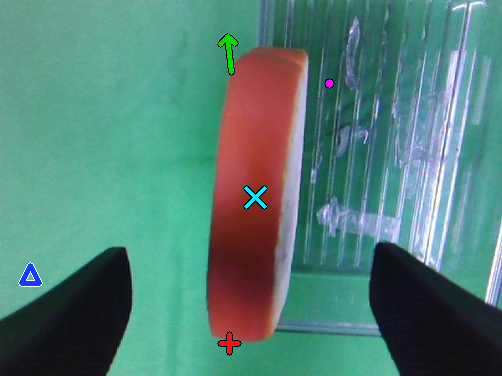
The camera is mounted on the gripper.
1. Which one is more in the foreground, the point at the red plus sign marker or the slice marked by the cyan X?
slice marked by the cyan X
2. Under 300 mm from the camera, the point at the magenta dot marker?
Yep.
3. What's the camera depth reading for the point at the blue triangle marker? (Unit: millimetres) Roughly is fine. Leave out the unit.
260
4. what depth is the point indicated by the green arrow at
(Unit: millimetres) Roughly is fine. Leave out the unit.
225
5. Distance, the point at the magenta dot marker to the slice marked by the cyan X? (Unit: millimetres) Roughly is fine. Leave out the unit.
146
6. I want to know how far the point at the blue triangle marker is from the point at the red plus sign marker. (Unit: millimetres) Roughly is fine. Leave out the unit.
141
